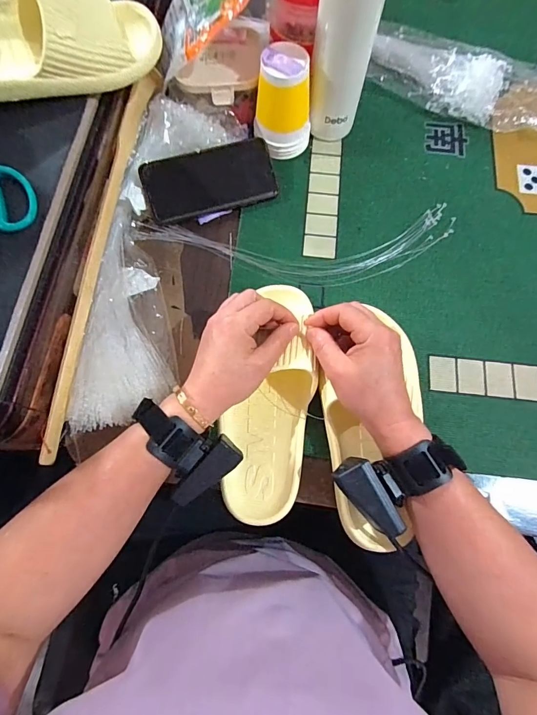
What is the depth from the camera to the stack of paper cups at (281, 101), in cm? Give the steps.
Edge pixels: (282, 41), (281, 160)
Actual span parallel to the image plane ≈ 14.4 cm
Span in pixels = sqrt((282 - 281)^2 + (160 - 41)^2) = 119 px
Focal length ≈ 380 px
Depth = focal length * actual span / span in pixels = 380 * 14.4 / 119 = 46.0 cm
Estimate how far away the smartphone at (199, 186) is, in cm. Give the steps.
Edge pixels: (144, 197), (272, 166)
Actual span parallel to the image plane ≈ 16.1 cm
Span in pixels = sqrt((272 - 144)^2 + (197 - 166)^2) = 132 px
Depth = focal length * actual span / span in pixels = 380 * 16.1 / 132 = 46.3 cm
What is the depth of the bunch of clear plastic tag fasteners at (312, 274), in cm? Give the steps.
Edge pixels: (135, 238), (453, 220)
Actual span parallel to the image plane ≈ 38.9 cm
Span in pixels = sqrt((453 - 135)^2 + (238 - 220)^2) = 319 px
Depth = focal length * actual span / span in pixels = 380 * 38.9 / 319 = 46.3 cm
